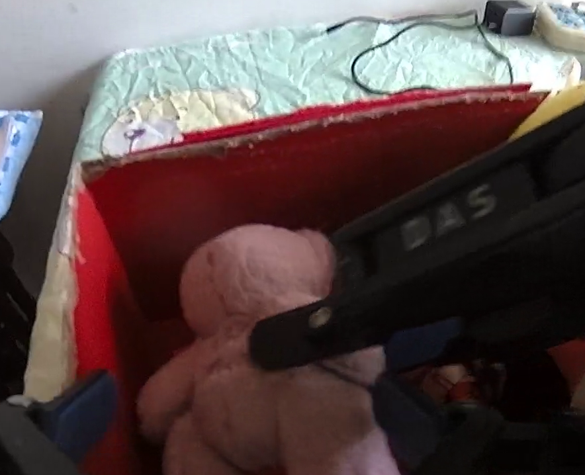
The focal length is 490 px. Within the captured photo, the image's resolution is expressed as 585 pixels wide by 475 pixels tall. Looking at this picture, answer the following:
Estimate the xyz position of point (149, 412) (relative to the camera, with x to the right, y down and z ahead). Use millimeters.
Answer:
(-54, 66, 172)

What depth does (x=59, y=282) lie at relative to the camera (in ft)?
0.52

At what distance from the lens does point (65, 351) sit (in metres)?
0.14

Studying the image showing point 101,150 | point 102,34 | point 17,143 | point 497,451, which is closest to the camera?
point 497,451

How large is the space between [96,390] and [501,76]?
0.53 m

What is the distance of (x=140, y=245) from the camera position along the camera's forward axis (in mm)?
241

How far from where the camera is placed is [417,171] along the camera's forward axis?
25.2 centimetres

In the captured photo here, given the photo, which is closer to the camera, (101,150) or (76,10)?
(101,150)

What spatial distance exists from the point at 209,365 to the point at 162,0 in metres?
0.51

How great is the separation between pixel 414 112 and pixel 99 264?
16.1cm

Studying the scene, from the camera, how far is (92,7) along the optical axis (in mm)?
515

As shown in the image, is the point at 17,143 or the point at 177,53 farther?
the point at 177,53

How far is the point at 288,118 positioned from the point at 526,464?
175 millimetres

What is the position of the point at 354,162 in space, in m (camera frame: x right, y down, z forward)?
(0.030, -0.037, 0.238)

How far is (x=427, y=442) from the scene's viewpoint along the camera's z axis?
9.7 cm

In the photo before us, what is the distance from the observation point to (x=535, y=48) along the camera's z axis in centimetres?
54.7

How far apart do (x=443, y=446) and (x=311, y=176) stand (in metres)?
0.17

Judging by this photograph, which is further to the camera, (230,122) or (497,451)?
(230,122)

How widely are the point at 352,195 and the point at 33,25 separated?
496 millimetres

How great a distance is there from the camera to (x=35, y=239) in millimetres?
748

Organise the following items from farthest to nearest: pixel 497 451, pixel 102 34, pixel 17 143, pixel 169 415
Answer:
pixel 102 34
pixel 17 143
pixel 169 415
pixel 497 451

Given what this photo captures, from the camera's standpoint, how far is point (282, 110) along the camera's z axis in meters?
0.45

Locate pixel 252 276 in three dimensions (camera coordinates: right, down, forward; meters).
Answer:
(-0.015, 0.014, 0.180)
